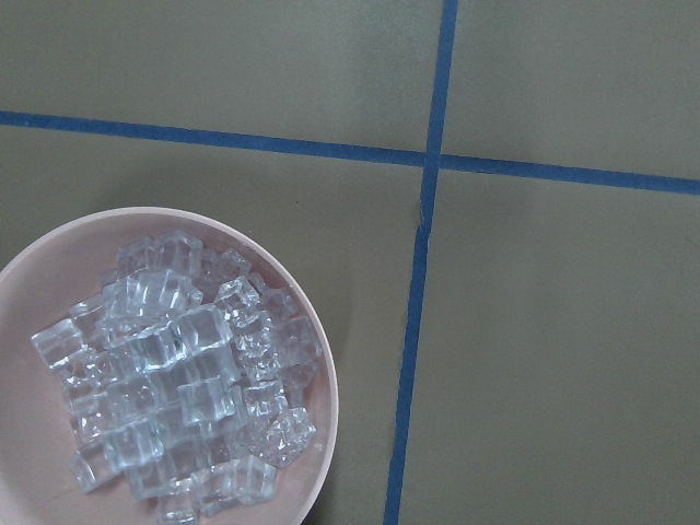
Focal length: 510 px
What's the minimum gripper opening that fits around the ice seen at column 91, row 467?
The ice seen at column 91, row 467: about 21 millimeters.
